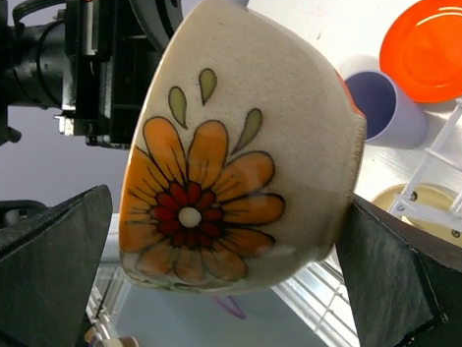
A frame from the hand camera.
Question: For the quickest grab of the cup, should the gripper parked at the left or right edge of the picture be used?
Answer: Right

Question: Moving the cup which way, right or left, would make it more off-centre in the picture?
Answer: Right

